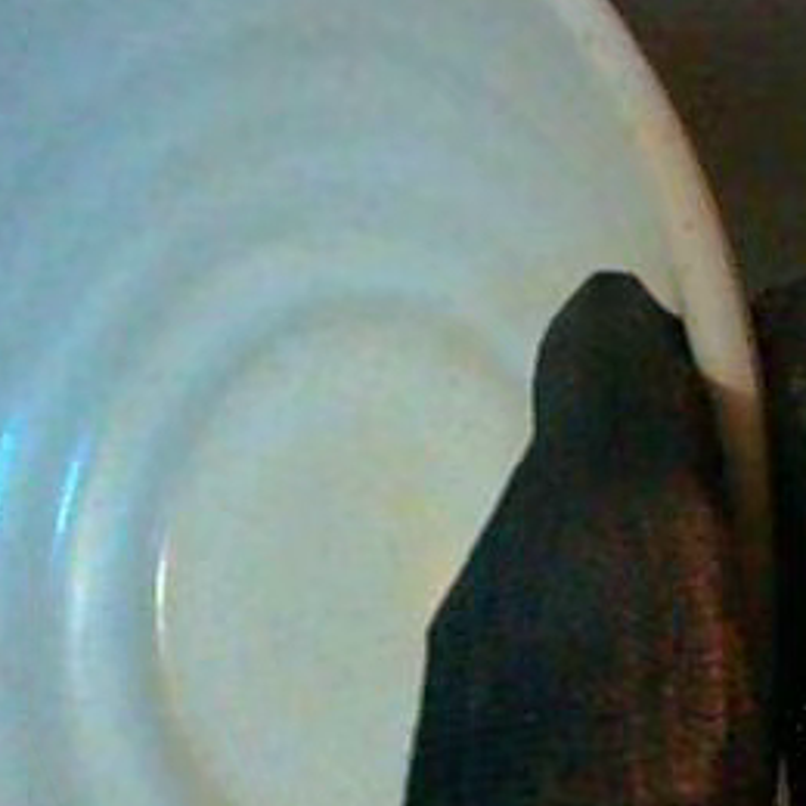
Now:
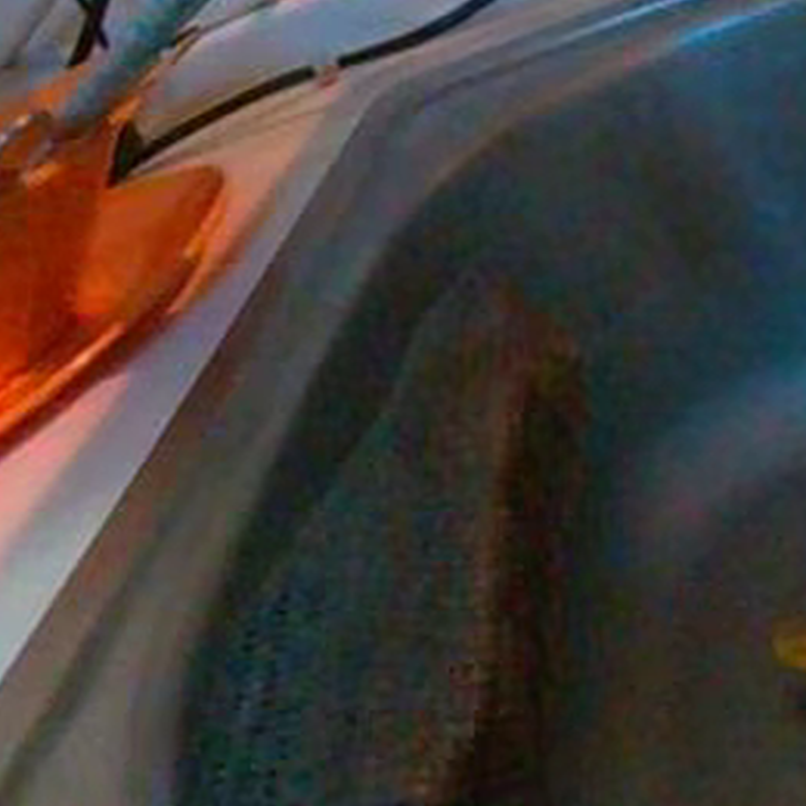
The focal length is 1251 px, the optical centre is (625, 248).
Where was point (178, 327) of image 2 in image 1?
out of view
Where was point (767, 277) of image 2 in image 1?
hidden
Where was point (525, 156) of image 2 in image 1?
out of view
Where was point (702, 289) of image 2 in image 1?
hidden
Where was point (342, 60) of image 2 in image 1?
out of view
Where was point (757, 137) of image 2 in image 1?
hidden
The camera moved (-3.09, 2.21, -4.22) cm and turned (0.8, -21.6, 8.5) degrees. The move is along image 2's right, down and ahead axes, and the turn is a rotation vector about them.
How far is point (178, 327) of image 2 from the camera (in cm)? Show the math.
Match in image 1: out of view, so can't triangulate
Depth by eye: about 38.6 cm
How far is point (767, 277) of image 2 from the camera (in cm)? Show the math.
Match in image 1: hidden, so can't triangulate
Depth by eye: about 46.8 cm
